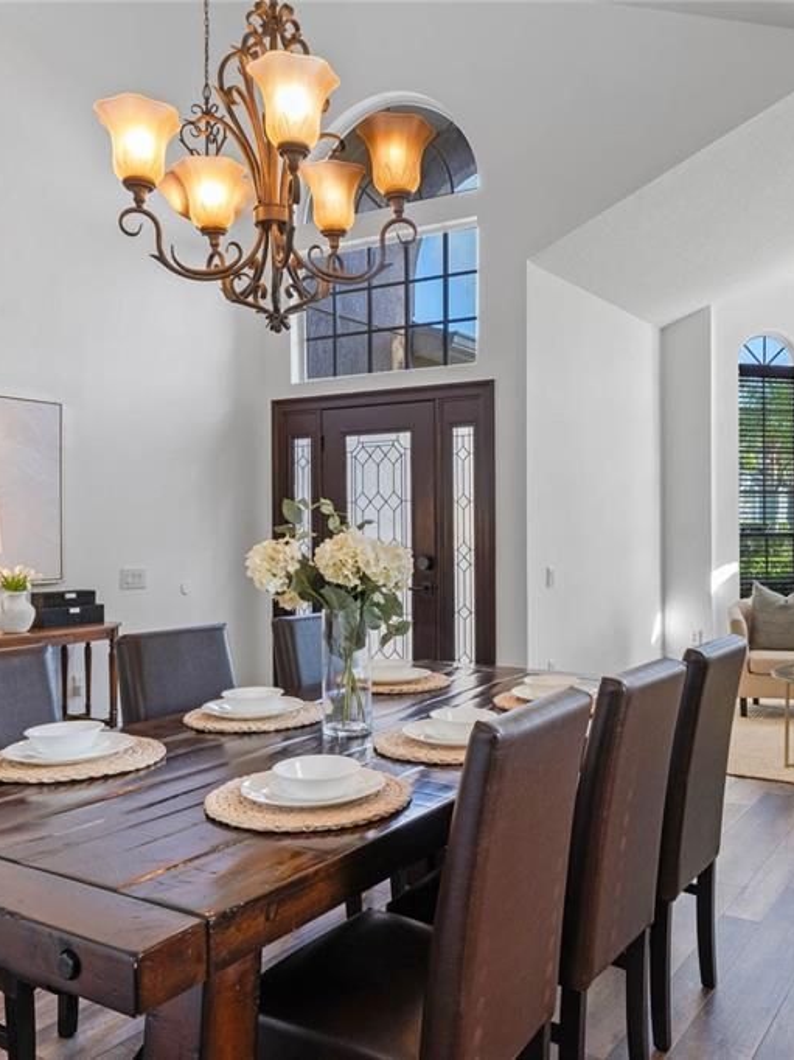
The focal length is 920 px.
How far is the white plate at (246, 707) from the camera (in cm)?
245.5
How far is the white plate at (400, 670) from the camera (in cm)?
306.8
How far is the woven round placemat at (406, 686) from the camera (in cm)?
293.2
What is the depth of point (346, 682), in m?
2.22
